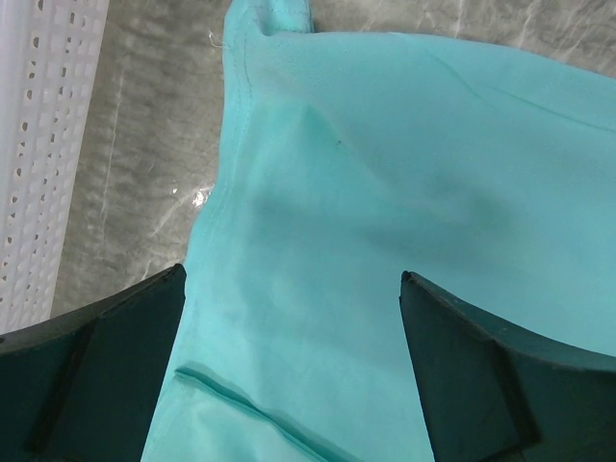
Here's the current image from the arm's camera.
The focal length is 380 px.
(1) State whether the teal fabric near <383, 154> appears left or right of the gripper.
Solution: right
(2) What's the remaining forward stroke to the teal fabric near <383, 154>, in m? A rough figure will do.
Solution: 0.09 metres
